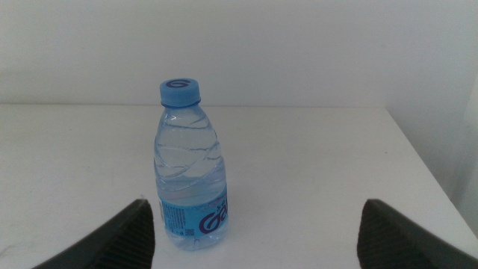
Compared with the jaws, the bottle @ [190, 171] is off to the left.
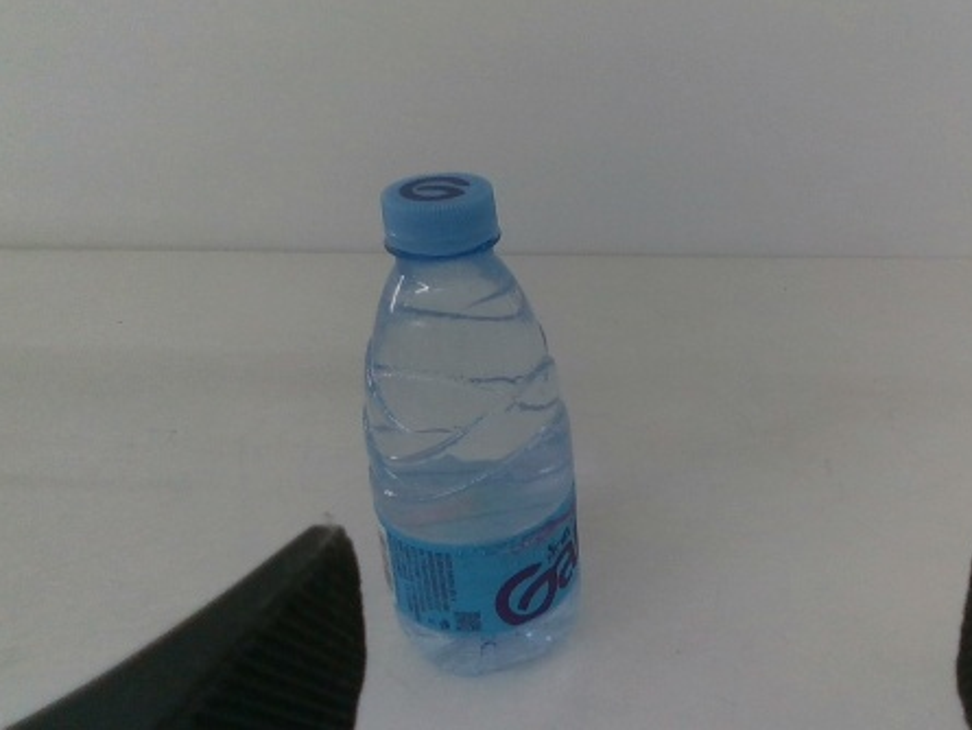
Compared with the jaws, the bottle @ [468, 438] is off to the left.
